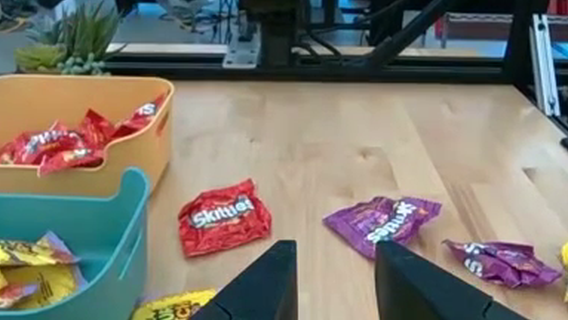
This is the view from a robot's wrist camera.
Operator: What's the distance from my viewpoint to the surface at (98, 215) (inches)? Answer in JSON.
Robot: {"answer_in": 14.5}
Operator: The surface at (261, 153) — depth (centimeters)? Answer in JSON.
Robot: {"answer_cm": 53.7}
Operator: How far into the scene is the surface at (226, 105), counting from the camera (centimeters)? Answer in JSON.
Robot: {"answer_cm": 65.1}
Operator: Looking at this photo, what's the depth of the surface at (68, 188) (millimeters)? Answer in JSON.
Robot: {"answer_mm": 404}
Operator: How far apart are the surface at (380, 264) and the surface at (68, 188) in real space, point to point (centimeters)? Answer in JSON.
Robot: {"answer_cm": 36.3}
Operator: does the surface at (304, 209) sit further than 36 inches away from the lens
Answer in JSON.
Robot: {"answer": false}
